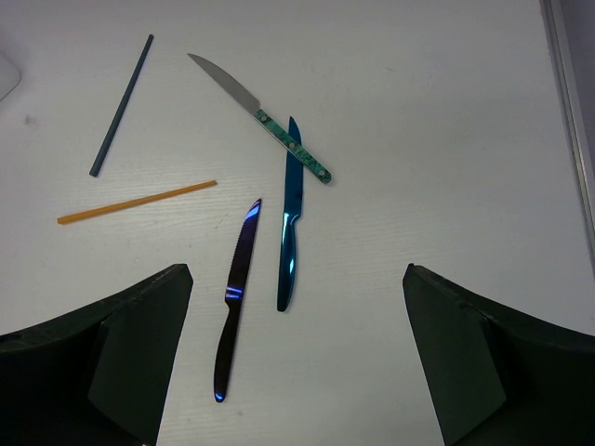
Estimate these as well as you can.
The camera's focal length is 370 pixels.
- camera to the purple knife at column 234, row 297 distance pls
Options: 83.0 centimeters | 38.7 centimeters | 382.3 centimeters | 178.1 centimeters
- 38.7 centimeters
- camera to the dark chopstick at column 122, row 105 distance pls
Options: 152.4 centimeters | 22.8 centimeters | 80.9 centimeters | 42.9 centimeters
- 42.9 centimeters
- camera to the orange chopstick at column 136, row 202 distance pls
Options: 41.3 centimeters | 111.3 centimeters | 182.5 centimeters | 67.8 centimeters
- 41.3 centimeters
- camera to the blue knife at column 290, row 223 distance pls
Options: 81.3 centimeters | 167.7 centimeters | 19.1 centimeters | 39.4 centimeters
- 39.4 centimeters
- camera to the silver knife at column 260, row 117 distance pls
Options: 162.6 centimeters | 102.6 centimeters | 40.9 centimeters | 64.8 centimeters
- 40.9 centimeters
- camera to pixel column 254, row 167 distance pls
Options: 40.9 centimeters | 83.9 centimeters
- 40.9 centimeters
